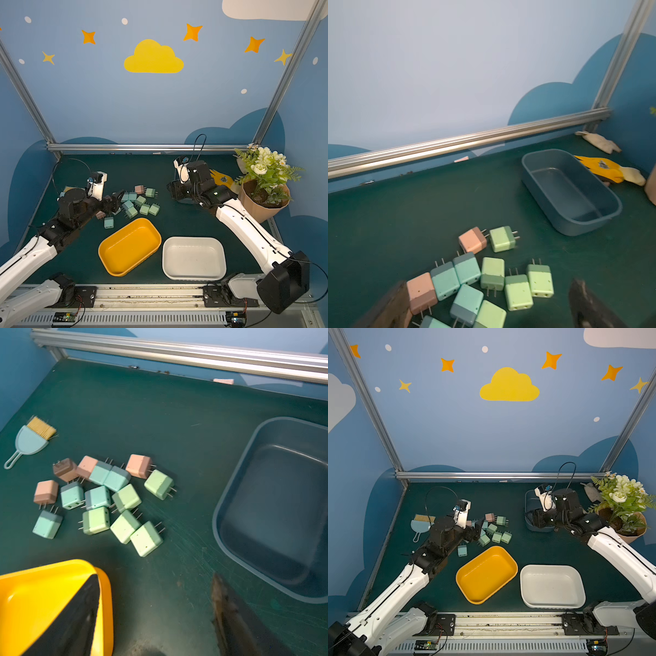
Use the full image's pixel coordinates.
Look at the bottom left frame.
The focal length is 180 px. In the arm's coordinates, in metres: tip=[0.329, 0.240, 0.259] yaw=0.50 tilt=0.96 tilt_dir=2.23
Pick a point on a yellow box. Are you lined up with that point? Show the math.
Yellow box: at (16, 606)
Spot straight below the gripper: (182, 587)
Error right in the image ≈ -0.319 m
Error up in the image ≈ -0.034 m
Image right, in the arm's axes = (cos(yaw), sin(yaw)) = (cos(0.50), sin(0.50)) = (0.878, 0.479)
Image up, in the arm's axes = (-sin(yaw), cos(yaw)) = (-0.479, 0.878)
Move = error right * image right + error up * image up = -0.319 * (0.878, 0.479) + (-0.034) * (-0.479, 0.878) = (-0.264, -0.183) m
Target = tip + move = (0.329, 0.240) + (-0.264, -0.183) = (0.065, 0.057) m
Distance to move = sqrt((-0.264)^2 + (-0.183)^2) = 0.321 m
Lined up (within 0.02 m)? 0.321 >= 0.02, so no
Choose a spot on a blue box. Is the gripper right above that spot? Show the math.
Blue box: at (286, 497)
Spot straight below the gripper: (182, 587)
Error right in the image ≈ 0.191 m
Error up in the image ≈ 0.133 m
Image right, in the arm's axes = (cos(yaw), sin(yaw)) = (cos(0.50), sin(0.50)) = (0.878, 0.479)
Image up, in the arm's axes = (-sin(yaw), cos(yaw)) = (-0.479, 0.878)
Move = error right * image right + error up * image up = 0.191 * (0.878, 0.479) + 0.133 * (-0.479, 0.878) = (0.104, 0.208) m
Target = tip + move = (0.329, 0.240) + (0.104, 0.208) = (0.433, 0.448) m
Distance to move = sqrt(0.104^2 + 0.208^2) = 0.233 m
Lined up (within 0.02 m)? 0.233 >= 0.02, so no
